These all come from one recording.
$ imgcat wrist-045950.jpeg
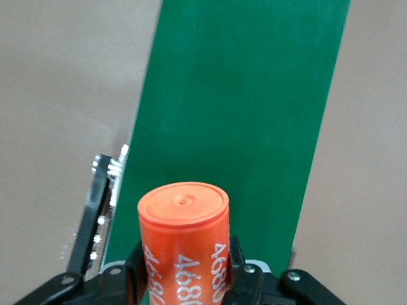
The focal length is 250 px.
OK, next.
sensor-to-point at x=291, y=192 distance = 206 millimetres
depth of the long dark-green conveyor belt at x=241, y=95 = 197 millimetres
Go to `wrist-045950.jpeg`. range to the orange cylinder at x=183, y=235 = 110 millimetres
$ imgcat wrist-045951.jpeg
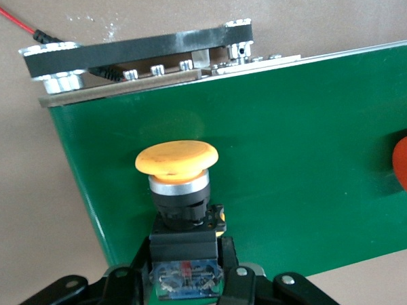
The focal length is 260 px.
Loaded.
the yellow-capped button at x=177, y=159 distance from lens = 116 millimetres
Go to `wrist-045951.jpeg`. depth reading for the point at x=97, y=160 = 141 millimetres
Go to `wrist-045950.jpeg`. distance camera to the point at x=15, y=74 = 229 millimetres
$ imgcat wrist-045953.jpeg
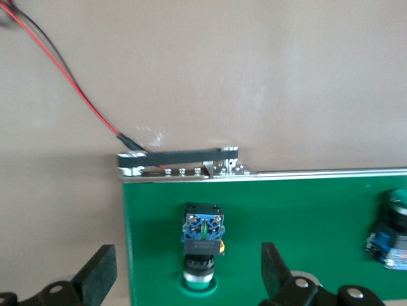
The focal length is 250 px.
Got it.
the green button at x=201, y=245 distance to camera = 220 millimetres
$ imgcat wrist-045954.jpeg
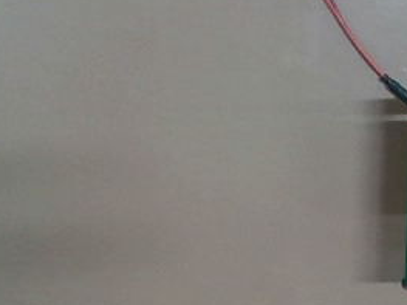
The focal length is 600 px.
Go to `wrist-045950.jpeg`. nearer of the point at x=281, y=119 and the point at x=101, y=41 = The point at x=281, y=119
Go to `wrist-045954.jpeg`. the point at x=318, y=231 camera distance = 611 millimetres
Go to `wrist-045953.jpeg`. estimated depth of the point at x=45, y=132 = 278 millimetres
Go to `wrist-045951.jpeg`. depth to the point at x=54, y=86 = 127 millimetres
